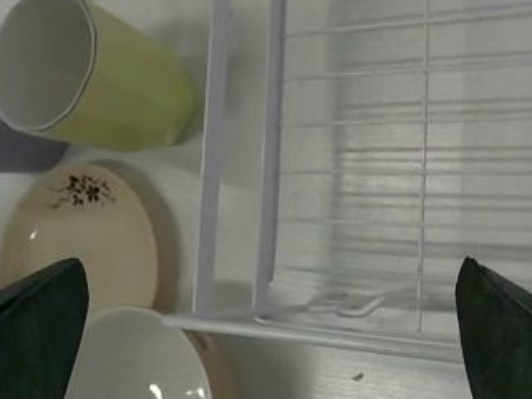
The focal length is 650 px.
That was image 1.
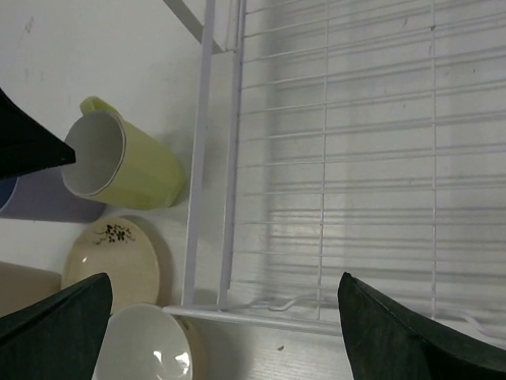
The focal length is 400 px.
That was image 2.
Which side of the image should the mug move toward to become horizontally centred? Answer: Right.
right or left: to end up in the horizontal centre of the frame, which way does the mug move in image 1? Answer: Right.
